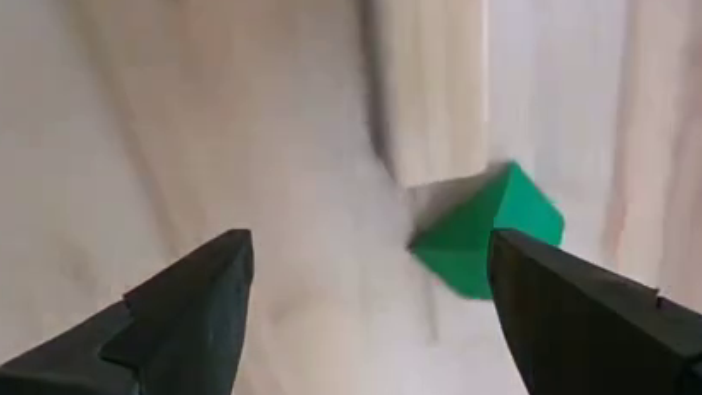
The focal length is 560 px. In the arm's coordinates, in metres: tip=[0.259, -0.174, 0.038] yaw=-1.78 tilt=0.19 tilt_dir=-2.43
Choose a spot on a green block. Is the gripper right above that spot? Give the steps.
Green block: pixel (508, 206)
Spot straight below the gripper: (340, 154)
Error right in the image ≈ 0.046 m
Error up in the image ≈ -0.016 m
Image right, in the arm's axes = (cos(yaw), sin(yaw)) = (cos(-1.78), sin(-1.78)) = (-0.208, -0.978)
Image up, in the arm's axes = (-sin(yaw), cos(yaw)) = (0.978, -0.208)
Move = error right * image right + error up * image up = 0.046 * (-0.208, -0.978) + (-0.016) * (0.978, -0.208) = (-0.025, -0.042) m
New position = tip + move = (0.259, -0.174) + (-0.025, -0.042) = (0.234, -0.216) m
Distance to move = sqrt((-0.025)^2 + (-0.042)^2) = 0.049 m
Lined up (within 0.02 m)? 0.049 >= 0.02, so no
